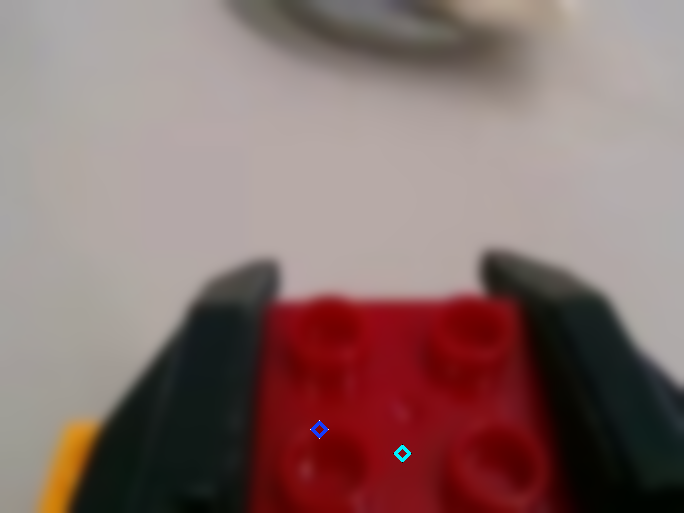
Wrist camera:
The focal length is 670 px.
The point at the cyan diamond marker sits 2.7 inches from the camera.
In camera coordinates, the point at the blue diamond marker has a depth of 2.6 inches.
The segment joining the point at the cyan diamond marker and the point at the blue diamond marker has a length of 0.4 inches.
